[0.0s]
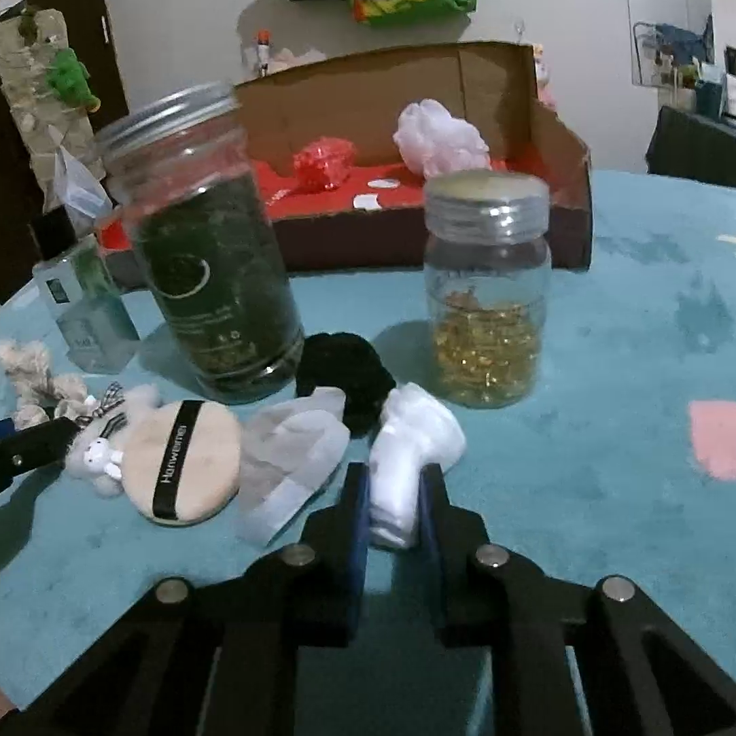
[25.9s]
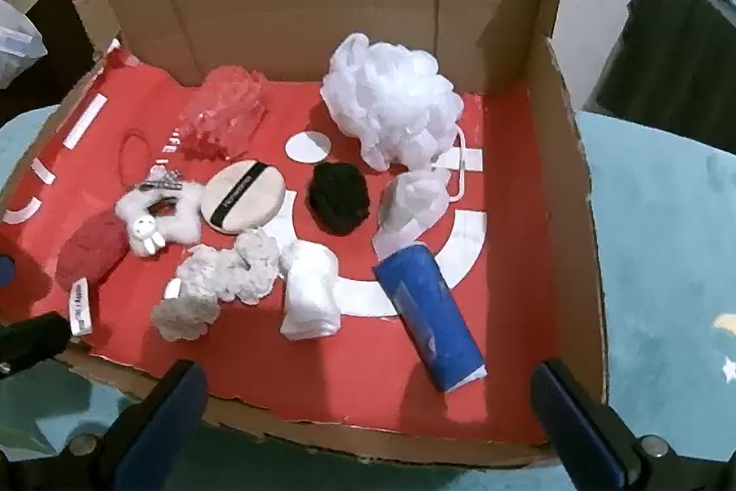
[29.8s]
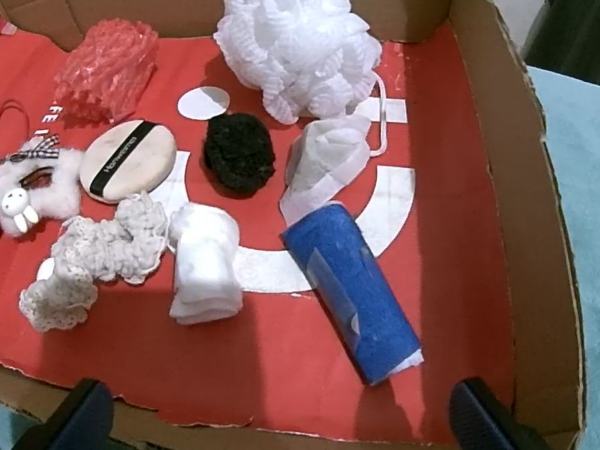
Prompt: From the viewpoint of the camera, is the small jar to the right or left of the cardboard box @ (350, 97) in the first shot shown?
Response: right

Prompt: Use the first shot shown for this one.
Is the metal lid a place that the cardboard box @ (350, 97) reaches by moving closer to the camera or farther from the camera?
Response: closer

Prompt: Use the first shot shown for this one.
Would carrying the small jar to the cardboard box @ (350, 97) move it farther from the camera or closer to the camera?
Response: farther

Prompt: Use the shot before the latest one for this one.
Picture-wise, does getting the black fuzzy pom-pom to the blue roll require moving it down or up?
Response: down

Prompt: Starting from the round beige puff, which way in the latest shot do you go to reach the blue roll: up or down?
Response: down

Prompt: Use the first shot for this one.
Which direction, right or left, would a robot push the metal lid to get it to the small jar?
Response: right

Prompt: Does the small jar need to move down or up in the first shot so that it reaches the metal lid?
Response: up

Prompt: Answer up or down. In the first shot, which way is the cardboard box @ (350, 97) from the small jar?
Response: up

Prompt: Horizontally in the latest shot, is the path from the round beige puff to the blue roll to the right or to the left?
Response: right

